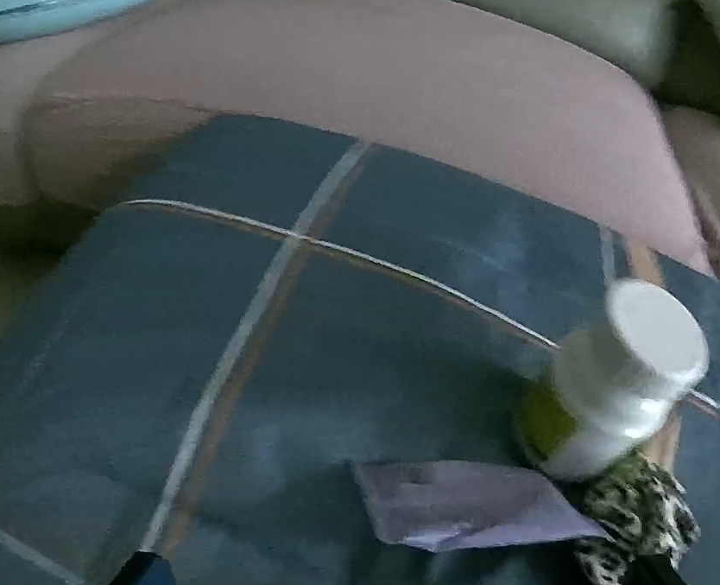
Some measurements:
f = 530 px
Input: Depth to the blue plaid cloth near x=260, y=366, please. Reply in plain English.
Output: Along the camera's viewing axis, the blue plaid cloth near x=260, y=366 is 9.7 inches out.
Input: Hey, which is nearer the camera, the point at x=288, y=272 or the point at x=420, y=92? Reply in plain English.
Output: In this photo, of the point at x=288, y=272 and the point at x=420, y=92, the one closer to the camera is the point at x=288, y=272.
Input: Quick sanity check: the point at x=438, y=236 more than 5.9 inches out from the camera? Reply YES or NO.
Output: YES
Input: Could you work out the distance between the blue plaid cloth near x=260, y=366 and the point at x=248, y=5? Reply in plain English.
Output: A straight line from the blue plaid cloth near x=260, y=366 to the point at x=248, y=5 would be 23.6 inches long.
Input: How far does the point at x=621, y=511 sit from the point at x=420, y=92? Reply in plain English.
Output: The straight-line distance between the point at x=420, y=92 and the point at x=621, y=511 is 16.9 inches.
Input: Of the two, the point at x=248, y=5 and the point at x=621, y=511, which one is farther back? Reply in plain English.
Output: Looking at the point at x=248, y=5 and the point at x=621, y=511, the one further back is the point at x=248, y=5.
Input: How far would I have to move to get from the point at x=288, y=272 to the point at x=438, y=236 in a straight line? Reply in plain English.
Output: As the crow flies, the point at x=288, y=272 to the point at x=438, y=236 is 4.1 inches.
